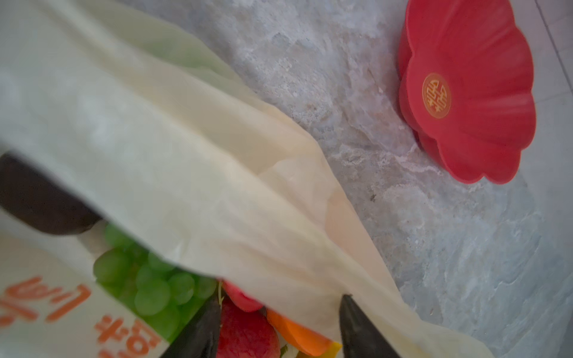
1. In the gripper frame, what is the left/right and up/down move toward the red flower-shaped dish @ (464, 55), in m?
0.271m to the right, 0.121m up
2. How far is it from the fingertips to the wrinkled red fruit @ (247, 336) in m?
Roughly 0.086m
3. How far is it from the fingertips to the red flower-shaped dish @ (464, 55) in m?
Roughly 0.412m
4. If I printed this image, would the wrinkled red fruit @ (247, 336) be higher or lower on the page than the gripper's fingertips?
Lower
